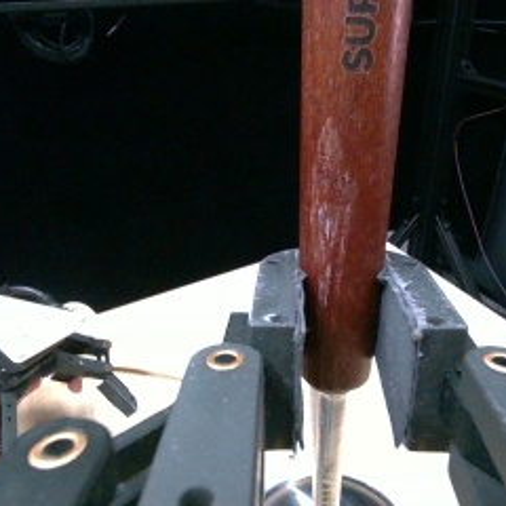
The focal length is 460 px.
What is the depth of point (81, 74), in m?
1.009
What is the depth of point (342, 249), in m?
0.086
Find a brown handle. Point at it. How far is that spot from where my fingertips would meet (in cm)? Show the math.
Where the fingertips would meet: at (328, 279), depth ≈ 11.2 cm
Brown handle: at (353, 28), depth ≈ 7.2 cm
Forward = object depth − fingertip depth = 7.2 − 11.2 = -4.0 cm
Right of the fingertips ≈ 0.1 cm
Down from the fingertips ≈ -4.2 cm
Total distance = √(forward² + right² + down²) = √((-4.0)² + 0.1² + (-4.2)²) = 5.8 cm
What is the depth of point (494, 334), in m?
0.545
